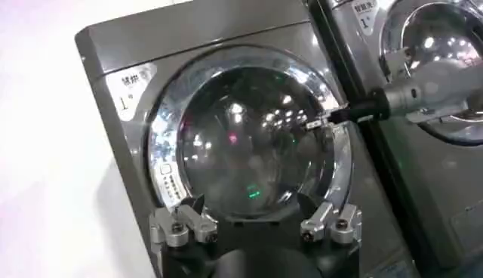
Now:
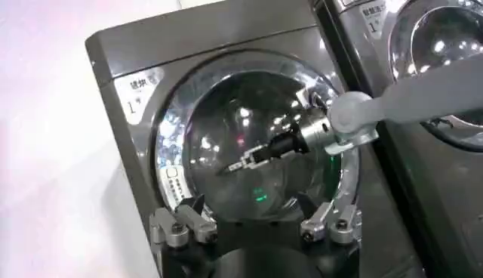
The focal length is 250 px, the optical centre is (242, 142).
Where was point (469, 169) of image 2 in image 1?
[457, 163]
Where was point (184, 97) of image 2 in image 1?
[177, 93]
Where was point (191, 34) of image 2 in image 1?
[183, 29]
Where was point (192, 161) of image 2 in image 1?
[186, 158]
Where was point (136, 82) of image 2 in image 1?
[128, 78]
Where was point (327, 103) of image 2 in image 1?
[319, 98]
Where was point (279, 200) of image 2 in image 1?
[273, 195]
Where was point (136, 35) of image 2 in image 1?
[127, 30]
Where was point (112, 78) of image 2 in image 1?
[104, 73]
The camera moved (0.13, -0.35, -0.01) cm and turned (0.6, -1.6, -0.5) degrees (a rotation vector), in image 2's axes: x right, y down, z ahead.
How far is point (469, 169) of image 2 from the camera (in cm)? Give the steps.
Same point in image 1: (457, 163)
Lens distortion: small
Corrected for the turn = (457, 163) rotated by (-0.6, 1.6, 0.5) degrees = (469, 168)
Shift in y = 168 − 169 = -1 px, too small to triangulate
Estimated depth ≈ 79.1 cm
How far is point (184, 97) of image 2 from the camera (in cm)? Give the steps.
Same point in image 1: (177, 93)
Lens distortion: small
Corrected for the turn = (177, 93) rotated by (-0.6, 1.6, 0.5) degrees = (185, 96)
Shift in x = 185 − 184 = 1 px, too small to triangulate
Estimated depth ≈ 60.7 cm
